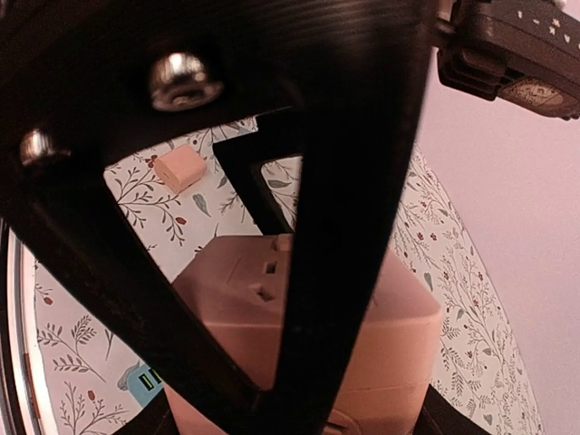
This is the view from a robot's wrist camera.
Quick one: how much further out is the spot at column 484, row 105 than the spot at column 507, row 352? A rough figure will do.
0.07 m

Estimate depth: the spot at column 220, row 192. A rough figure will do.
0.35 m

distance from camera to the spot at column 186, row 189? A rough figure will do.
0.33 m

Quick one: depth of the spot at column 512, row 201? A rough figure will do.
0.49 m

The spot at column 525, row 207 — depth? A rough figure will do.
0.47 m

